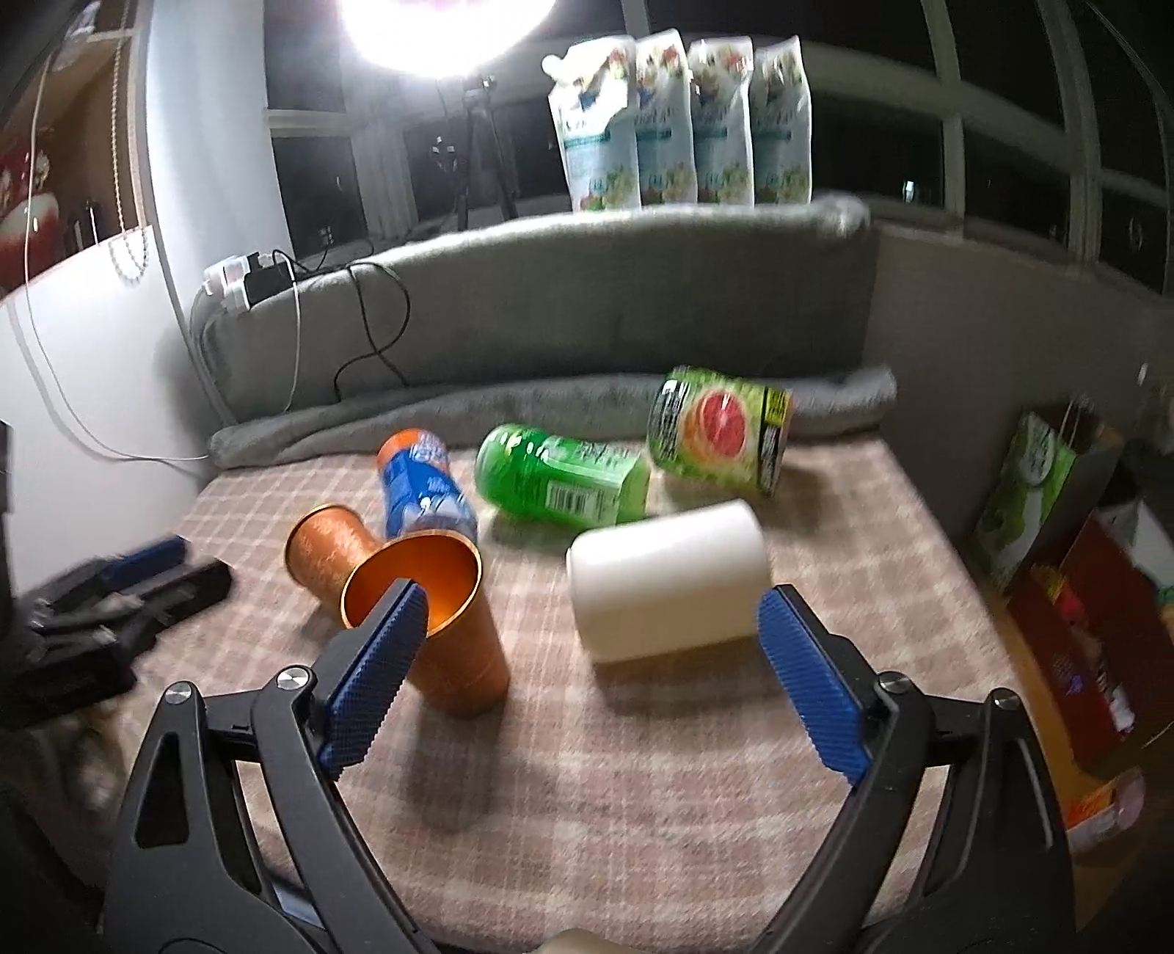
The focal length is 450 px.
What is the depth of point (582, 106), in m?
0.386
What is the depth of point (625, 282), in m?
0.380
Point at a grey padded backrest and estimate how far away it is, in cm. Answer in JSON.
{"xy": [756, 293], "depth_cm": 37.0}
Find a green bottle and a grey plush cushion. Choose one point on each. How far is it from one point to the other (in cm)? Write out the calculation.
Green bottle: pixel (540, 475), depth ≈ 29.9 cm
Grey plush cushion: pixel (596, 409), depth ≈ 40.2 cm
Offset across the image ≈ 6.8 cm
Depth offset = 40.2 - 29.9 = 10.3 cm
Straight-line distance = √(offset across the image² + depth offset²) = √(6.8² + 10.3²) = 12.3 cm
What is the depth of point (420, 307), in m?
0.407
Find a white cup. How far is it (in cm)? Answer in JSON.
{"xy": [682, 581], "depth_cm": 19.8}
